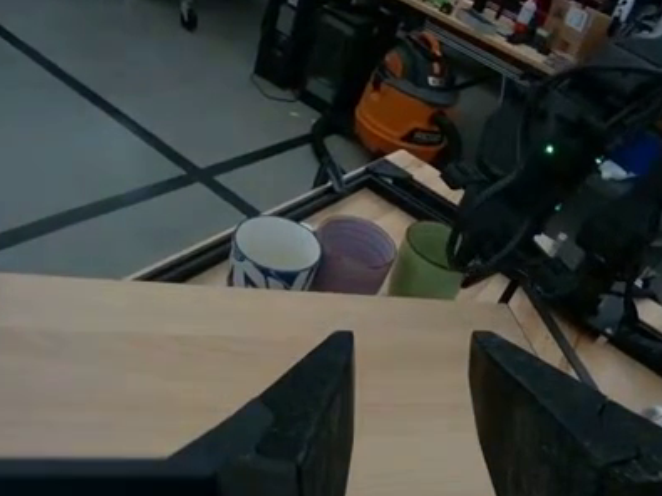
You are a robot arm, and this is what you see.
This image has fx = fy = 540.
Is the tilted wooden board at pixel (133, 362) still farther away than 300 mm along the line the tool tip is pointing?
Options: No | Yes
No
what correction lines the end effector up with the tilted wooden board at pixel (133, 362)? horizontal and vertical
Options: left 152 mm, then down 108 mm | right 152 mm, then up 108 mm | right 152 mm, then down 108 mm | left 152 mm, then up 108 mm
left 152 mm, then down 108 mm
